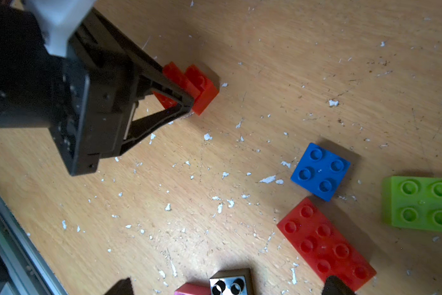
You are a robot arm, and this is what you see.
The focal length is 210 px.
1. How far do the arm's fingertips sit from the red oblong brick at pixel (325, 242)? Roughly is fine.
Roughly 94 millimetres.
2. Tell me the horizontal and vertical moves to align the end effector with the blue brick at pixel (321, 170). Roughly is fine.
Shift 73 millimetres to the right and 15 millimetres up.
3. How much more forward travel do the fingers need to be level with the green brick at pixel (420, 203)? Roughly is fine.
Around 52 millimetres to go.
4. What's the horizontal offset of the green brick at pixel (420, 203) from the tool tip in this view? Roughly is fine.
Should be 127 millimetres to the right.
